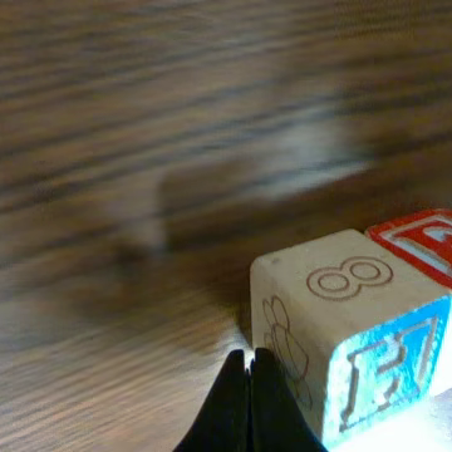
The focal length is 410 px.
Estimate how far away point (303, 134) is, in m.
0.088
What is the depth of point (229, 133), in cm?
8.0
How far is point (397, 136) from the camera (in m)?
0.100
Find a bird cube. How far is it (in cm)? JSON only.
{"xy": [349, 312], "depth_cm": 7.5}
